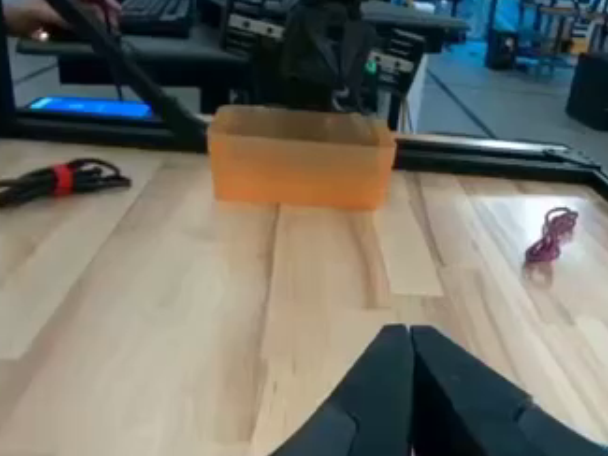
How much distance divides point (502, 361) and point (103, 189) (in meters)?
0.412

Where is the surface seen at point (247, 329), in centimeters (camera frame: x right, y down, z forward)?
(-3.6, 6.8, 40.5)

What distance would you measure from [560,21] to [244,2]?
219.54 inches

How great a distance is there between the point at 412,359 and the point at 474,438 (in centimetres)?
2.1

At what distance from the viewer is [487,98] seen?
16.812 ft

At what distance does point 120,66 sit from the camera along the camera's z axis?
27.60 inches

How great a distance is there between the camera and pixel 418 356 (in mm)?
88

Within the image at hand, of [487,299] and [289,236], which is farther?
[289,236]

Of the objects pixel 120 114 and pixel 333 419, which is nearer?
pixel 333 419

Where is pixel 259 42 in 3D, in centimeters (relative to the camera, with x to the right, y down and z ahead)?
(-3.8, -16.3, 54.3)

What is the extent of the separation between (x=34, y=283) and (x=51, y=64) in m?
0.656

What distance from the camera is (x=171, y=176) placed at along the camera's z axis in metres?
0.657

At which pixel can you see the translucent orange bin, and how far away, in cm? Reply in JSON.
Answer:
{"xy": [302, 156], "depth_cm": 57.7}

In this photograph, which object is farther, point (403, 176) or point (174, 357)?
point (403, 176)

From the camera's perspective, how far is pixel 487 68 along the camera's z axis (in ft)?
19.392

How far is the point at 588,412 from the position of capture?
0.348 metres

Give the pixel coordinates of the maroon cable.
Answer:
[552,238]

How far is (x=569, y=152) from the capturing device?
0.811 metres

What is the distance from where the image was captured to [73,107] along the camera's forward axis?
0.822m
